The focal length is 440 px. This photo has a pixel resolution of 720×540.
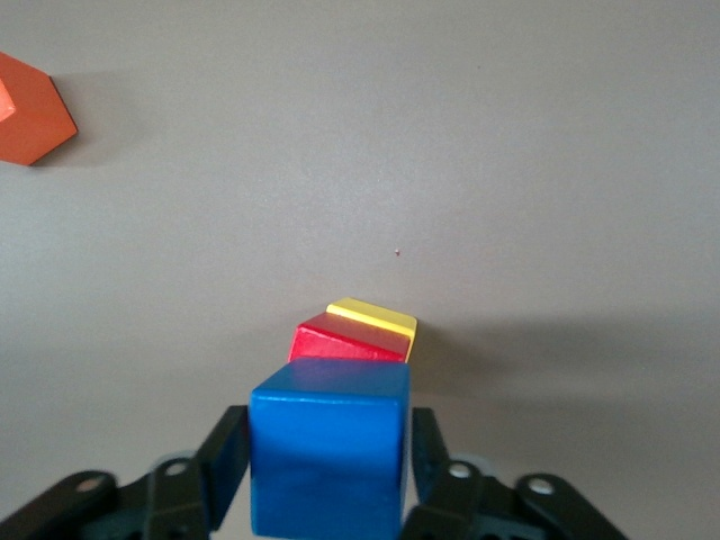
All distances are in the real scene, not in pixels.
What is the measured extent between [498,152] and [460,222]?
0.049m

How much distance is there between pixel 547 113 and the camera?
26.5 cm

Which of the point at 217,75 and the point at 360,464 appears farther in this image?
the point at 217,75

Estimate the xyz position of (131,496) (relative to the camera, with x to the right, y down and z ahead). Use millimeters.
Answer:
(-59, 57, 110)

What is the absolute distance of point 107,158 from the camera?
1.012 ft

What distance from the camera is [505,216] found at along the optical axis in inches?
10.64

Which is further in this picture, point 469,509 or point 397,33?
point 397,33

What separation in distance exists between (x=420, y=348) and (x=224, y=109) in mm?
207

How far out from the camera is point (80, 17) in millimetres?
308

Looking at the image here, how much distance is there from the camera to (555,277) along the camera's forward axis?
0.267 meters

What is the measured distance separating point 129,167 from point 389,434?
0.274m

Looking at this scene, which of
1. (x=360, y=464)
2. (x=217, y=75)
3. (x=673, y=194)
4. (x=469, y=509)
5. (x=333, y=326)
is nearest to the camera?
(x=469, y=509)

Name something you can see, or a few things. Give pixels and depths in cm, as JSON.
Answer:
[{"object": "blue block", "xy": [329, 450], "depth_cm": 13.6}, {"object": "red block", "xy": [343, 340], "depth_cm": 19.2}, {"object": "yellow cube", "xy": [371, 316], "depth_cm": 24.5}]

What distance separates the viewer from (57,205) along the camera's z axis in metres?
0.315

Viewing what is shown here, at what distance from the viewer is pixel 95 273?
1.027 feet

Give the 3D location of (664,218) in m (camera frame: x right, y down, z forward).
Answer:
(0.180, -0.032, 0.257)

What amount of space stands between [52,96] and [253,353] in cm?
22.9

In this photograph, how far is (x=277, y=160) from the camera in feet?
0.951
